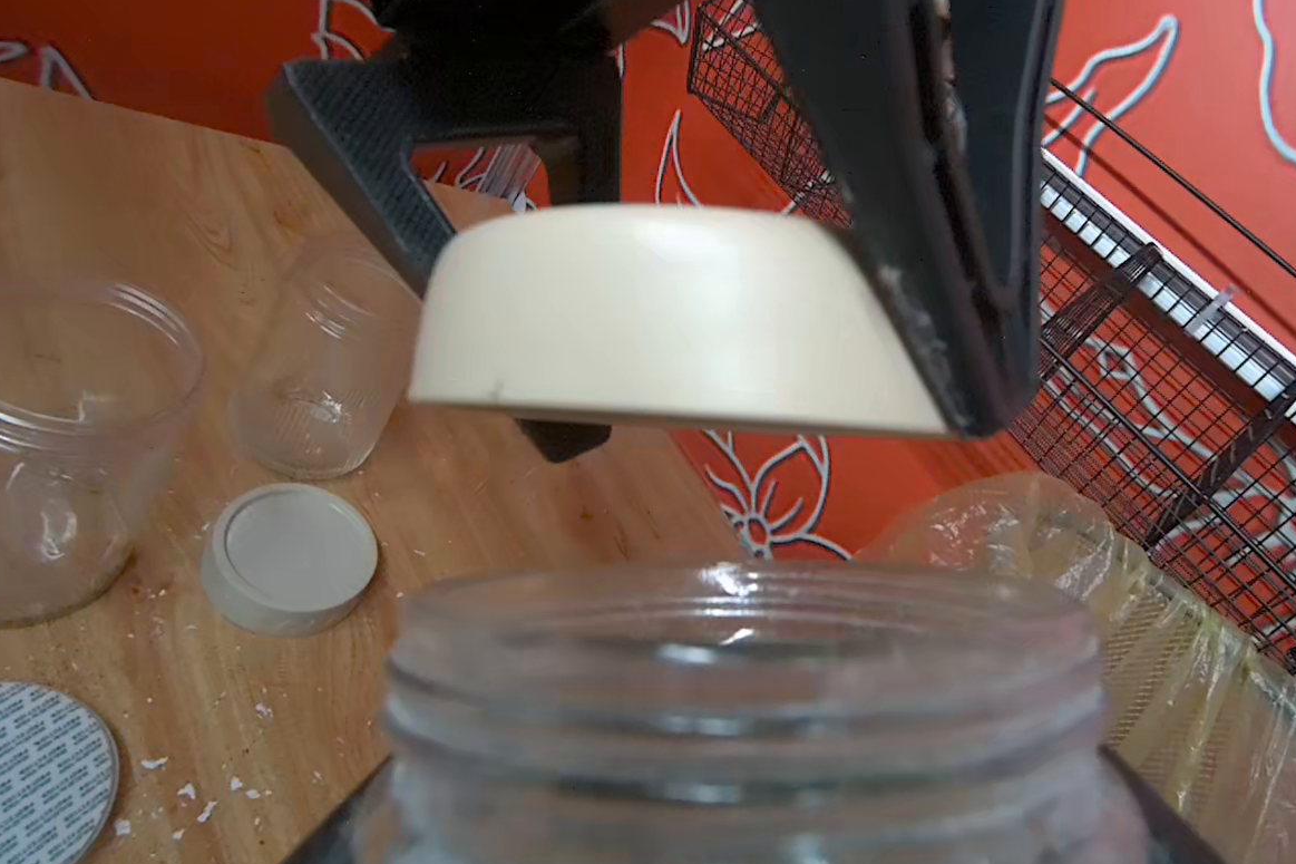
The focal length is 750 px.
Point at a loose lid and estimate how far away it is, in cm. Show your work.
Pixel: (288, 559)
Edges: (265, 635), (314, 487)
Span in pixels = √((314 - 265)² + (635 - 487)²) = 156 px
Actual span ≈ 8.1 cm
Distance = focal length × actual span / span in pixels = 750 × 8.1 / 156 = 38.9 cm
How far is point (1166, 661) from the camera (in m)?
0.368
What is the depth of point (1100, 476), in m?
0.550
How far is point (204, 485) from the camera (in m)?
0.411
